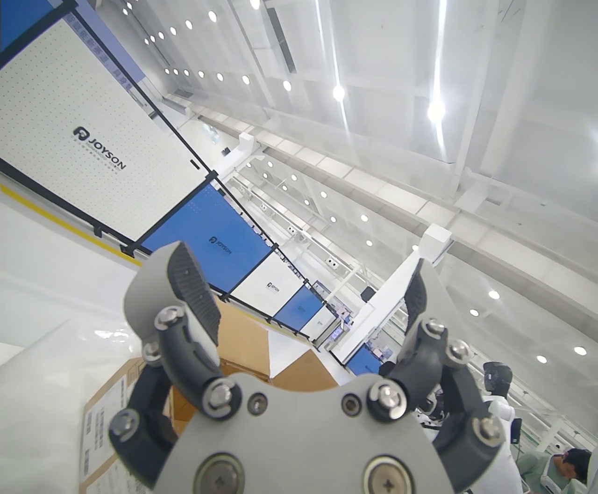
- In terms of distance from the camera, does the point at 331,166 exceed the point at 355,59?
= Yes
- In terms of distance from the camera, does the point at 408,192 exceed the point at 411,49?
= Yes
- In terms of distance from the camera, does the point at 373,172 exceed the point at 359,214?
= No
- Roughly how far is the point at 331,166 from the point at 411,49 in the actual scene? Report lengths in m.
= 5.30
- Would the point at 417,203 be more than 5.2 metres from the camera in this shot?
= Yes
- Judging from the image, how far is the point at 408,192 from the point at 359,214? Report lengths in m.
= 2.81
